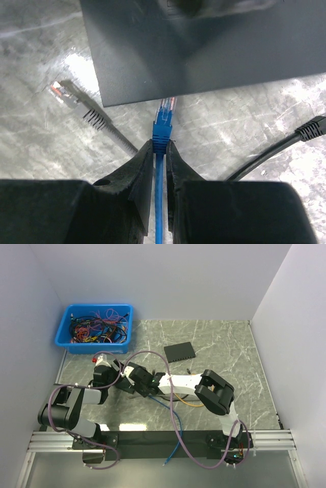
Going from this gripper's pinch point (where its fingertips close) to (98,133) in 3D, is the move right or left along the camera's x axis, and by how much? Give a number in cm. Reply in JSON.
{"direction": "left", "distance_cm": 4.7}

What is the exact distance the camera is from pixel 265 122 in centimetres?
16.0

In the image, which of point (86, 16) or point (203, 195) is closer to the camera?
point (203, 195)

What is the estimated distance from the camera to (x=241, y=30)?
11.4cm

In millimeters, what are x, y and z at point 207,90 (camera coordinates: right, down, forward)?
(25, -19, 123)

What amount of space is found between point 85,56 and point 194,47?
75 mm

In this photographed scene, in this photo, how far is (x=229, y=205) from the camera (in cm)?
3.1

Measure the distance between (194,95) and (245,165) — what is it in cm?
7.6

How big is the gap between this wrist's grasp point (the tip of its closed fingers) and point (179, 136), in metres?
0.019

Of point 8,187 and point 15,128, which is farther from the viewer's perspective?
point 15,128

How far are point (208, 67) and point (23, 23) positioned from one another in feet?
0.404

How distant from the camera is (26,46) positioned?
13.3 centimetres

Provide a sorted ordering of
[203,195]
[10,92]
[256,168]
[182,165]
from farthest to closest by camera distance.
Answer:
[256,168] > [10,92] > [182,165] > [203,195]

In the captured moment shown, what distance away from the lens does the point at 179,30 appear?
0.112m

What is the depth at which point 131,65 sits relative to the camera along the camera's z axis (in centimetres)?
12.0

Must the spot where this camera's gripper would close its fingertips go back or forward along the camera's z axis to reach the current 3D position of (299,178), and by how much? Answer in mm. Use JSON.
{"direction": "forward", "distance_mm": 28}

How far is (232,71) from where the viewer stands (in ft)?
0.394

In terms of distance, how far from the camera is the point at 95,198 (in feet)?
0.113

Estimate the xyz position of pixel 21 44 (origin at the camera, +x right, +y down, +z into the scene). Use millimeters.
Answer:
(-97, -51, 132)

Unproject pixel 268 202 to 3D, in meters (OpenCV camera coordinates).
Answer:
(0.016, 0.013, 0.032)

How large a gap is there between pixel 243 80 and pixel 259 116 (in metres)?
0.050

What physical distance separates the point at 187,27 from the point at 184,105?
57 mm

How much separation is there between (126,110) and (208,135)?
0.066m

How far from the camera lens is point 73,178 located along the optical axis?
0.160m

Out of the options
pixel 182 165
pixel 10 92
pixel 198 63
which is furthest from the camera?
pixel 10 92

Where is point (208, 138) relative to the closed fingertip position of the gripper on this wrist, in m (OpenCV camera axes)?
(0.039, -0.004, 0.011)

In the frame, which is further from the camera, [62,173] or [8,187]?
[62,173]
